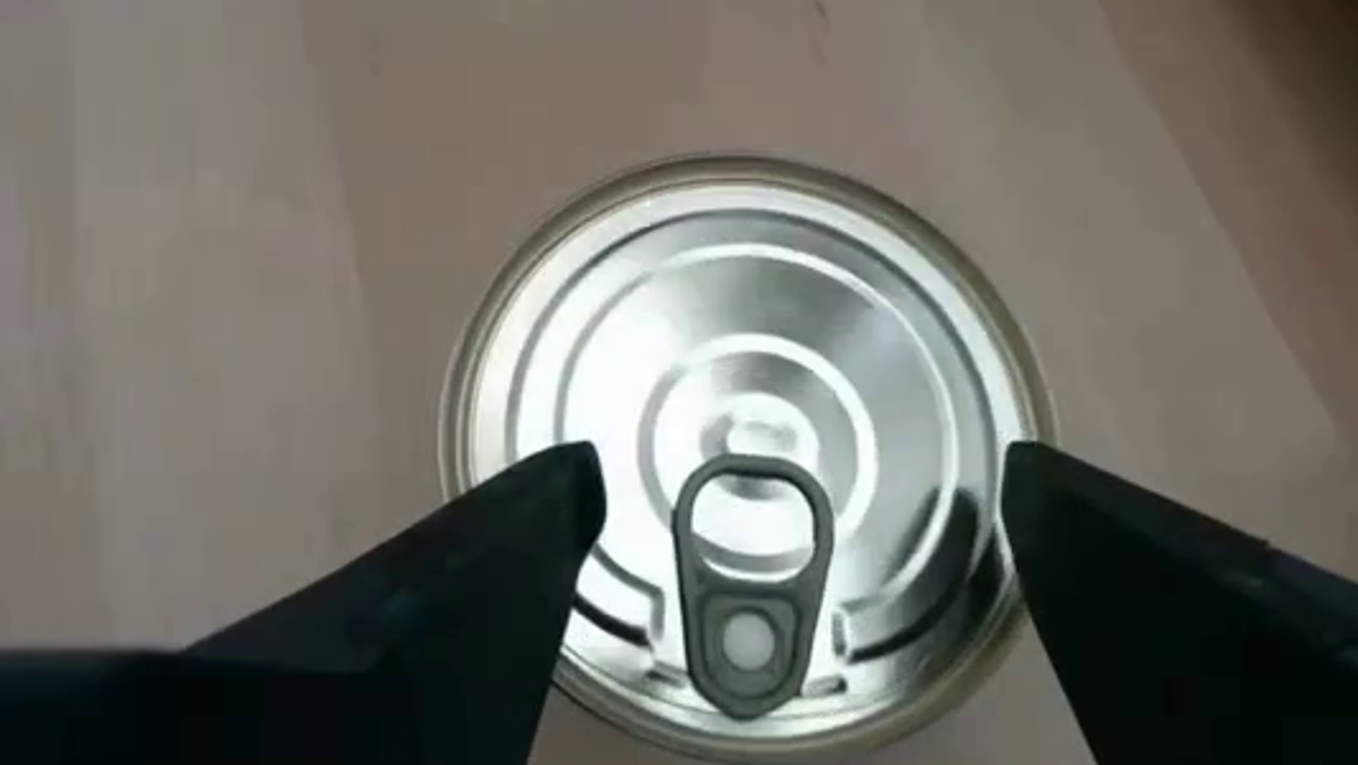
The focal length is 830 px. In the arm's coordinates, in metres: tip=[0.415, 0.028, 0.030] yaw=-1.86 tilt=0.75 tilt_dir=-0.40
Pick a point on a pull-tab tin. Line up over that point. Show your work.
Pull-tab tin: pixel (737, 434)
Going straight down, the gripper lands at: (781, 506)
Gap right in the picture ≈ -0.006 m
Gap up in the picture ≈ 0.010 m
Picture right, in the arm's axes = (cos(yaw), sin(yaw)) = (cos(-1.86), sin(-1.86)) = (-0.285, -0.958)
Picture up, in the arm's axes = (-sin(yaw), cos(yaw)) = (0.958, -0.285)
Move = gap right * picture right + gap up * picture up = -0.006 * (-0.285, -0.958) + 0.010 * (0.958, -0.285) = (0.011, 0.003) m
New position = tip + move = (0.415, 0.028) + (0.011, 0.003) = (0.426, 0.031) m
Length of the move = sqrt(0.011^2 + 0.003^2) = 0.011 m
Lined up already (within 0.02 m)? 0.011 < 0.02, so yes
